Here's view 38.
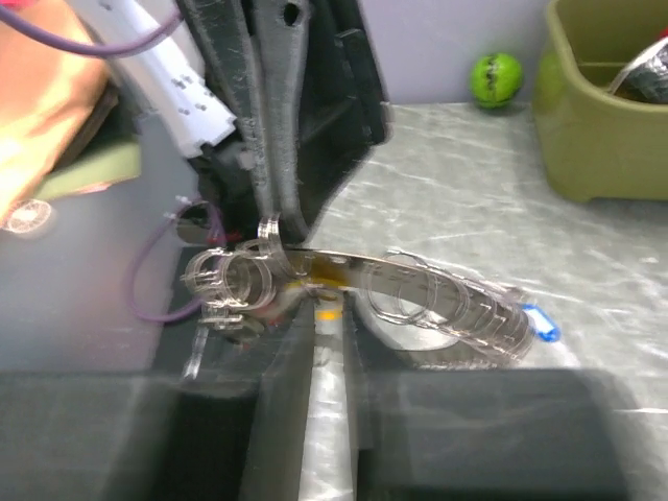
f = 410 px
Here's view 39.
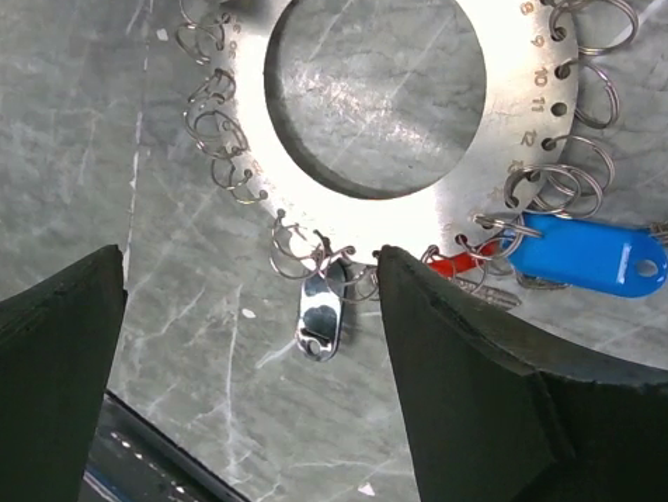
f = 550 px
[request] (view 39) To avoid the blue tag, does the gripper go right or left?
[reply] left
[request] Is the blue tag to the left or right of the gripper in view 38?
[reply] right
